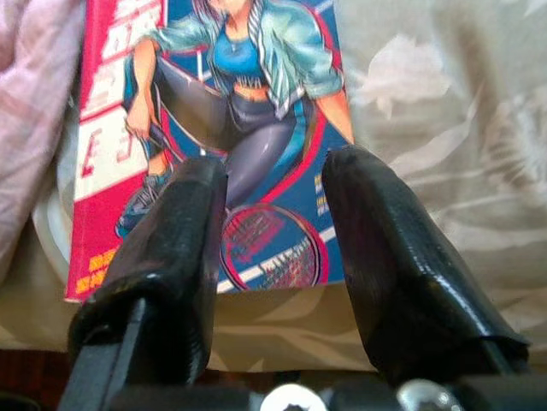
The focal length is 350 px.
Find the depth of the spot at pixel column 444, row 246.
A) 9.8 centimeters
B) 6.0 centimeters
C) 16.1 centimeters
B

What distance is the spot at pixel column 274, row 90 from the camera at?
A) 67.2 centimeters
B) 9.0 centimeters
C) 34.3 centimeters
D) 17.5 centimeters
D

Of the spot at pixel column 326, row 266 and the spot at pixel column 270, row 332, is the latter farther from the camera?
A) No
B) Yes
B

